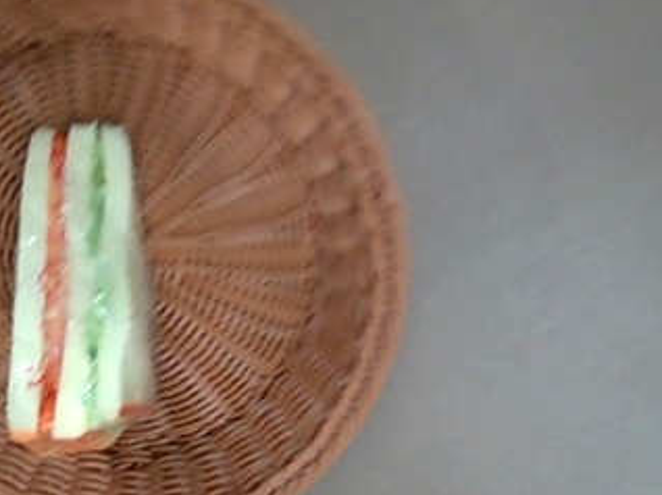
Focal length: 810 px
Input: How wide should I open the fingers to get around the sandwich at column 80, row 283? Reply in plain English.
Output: Maybe 63 millimeters.
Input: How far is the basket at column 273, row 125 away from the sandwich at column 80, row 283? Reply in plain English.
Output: It comes to 123 millimeters.
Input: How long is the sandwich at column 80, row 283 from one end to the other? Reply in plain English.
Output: Around 156 millimeters, longest side.
